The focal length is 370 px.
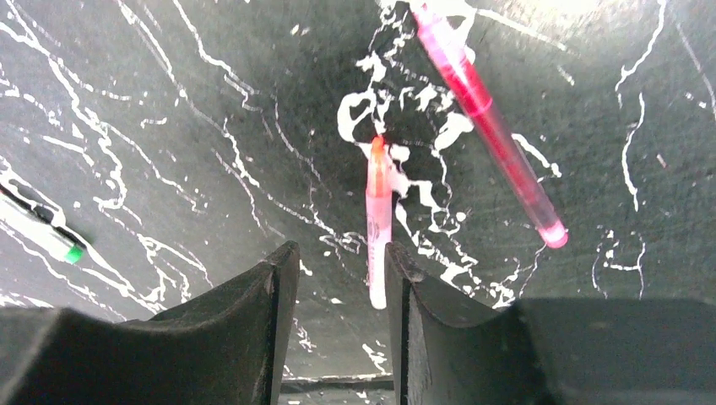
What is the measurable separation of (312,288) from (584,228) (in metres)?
0.145

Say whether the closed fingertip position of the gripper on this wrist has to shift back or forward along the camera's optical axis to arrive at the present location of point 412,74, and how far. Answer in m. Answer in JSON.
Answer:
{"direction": "back", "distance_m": 0.023}

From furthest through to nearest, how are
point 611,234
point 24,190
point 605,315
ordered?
1. point 24,190
2. point 611,234
3. point 605,315

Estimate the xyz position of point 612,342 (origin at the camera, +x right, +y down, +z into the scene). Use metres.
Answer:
(0.023, 0.012, 0.032)

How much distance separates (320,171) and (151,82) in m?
0.074

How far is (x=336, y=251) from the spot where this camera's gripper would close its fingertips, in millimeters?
45

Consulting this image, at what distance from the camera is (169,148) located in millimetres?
162

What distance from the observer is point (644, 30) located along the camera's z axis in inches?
4.29

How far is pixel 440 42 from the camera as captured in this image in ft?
0.365

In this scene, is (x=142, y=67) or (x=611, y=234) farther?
(x=611, y=234)

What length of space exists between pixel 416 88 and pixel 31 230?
222mm

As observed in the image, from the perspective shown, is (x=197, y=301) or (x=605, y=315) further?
(x=197, y=301)

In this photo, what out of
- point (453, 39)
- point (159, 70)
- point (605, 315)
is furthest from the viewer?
point (159, 70)

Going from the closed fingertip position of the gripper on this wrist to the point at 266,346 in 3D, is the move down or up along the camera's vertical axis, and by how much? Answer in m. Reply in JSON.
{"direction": "down", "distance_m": 0.019}

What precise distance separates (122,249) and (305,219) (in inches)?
4.77

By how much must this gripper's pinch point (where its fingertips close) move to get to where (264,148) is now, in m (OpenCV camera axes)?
(-0.032, -0.042, 0.006)

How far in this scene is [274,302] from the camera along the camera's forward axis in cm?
10.4

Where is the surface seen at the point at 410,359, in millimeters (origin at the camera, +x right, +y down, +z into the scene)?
(11, 33, 79)

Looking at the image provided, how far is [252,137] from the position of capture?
15.2 centimetres

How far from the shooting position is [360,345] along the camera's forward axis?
0.254 m

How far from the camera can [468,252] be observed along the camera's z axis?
0.593ft

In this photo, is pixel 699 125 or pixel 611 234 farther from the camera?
pixel 611 234

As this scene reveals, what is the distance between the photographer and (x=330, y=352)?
0.267 m

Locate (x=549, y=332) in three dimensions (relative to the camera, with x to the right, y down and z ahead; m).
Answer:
(0.017, 0.011, 0.033)

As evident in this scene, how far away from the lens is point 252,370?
0.082 metres

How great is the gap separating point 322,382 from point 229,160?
8.85 inches

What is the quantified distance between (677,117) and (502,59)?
6.5cm
